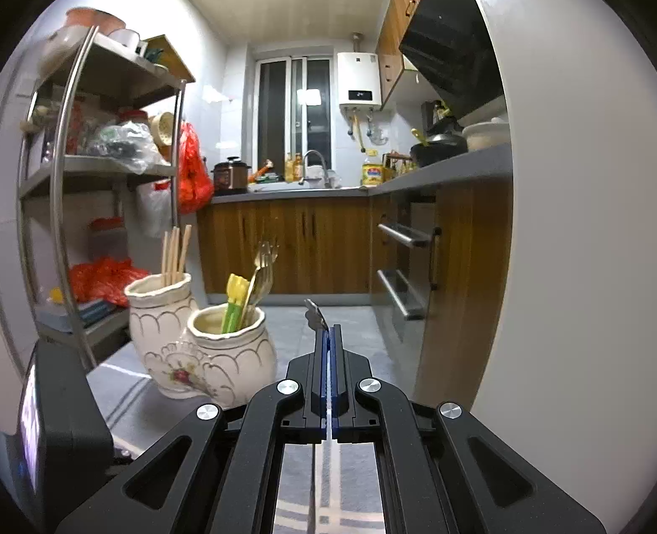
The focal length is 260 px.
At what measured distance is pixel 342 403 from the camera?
3.02 inches

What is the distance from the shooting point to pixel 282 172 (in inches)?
86.50

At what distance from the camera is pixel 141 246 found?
3.423ft

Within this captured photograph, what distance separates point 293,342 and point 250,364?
3.792 ft

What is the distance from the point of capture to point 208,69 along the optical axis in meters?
1.46

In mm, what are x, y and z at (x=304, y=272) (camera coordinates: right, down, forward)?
(-160, 36, 1714)

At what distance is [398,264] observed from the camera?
97.1 centimetres

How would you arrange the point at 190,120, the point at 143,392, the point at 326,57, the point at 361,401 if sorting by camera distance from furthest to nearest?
the point at 326,57 → the point at 190,120 → the point at 143,392 → the point at 361,401

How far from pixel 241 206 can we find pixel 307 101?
50.40 inches

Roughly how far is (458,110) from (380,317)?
49.70 inches

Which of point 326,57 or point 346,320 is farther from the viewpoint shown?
point 326,57

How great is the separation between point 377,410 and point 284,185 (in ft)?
7.16

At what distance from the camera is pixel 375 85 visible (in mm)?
1726

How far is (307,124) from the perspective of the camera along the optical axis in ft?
6.92

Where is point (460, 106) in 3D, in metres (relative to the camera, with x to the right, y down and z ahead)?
(0.716, -0.878, 1.077)

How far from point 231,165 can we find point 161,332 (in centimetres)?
173.6

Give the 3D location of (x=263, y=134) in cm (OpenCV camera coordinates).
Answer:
(-60.1, -123.2, 212.6)

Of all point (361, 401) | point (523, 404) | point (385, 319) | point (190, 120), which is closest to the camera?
point (361, 401)

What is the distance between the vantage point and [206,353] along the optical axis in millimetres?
208

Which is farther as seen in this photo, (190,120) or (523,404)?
(190,120)

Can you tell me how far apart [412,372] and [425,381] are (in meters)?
0.13

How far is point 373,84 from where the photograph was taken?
1.72m

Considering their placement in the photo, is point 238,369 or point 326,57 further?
point 326,57
